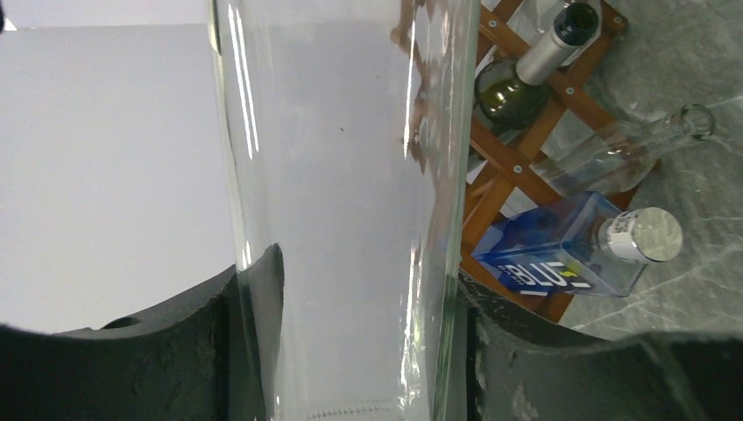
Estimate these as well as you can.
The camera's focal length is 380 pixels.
In the camera image, which side of the gripper is the black cap located at (576, 21) on: left or right?
Answer:
right
Horizontally in the image, which side of the wine bottle located at (607, 164) is the gripper on?
Answer:
left
Hey, the place where the wine rack located at (506, 174) is: how would the wine bottle located at (607, 164) have to move to get there, in the camera's left/right, up/down and forward/back? [millimetres] Count right and down and forward as positive.
Answer:
(-83, 7, 25)
Given the location of the blue-labelled bottle located at (574, 247), what camera-frame translation (left/right, up/down, forward/back) would bring the wine rack located at (506, 174) to it? [millimetres] Count right and down and forward as positive.
Answer:
(10, 61, -104)
Which direction on screen, down or up, brings the black cap located at (576, 21) to the blue-labelled bottle located at (574, 247)?
Answer:
down
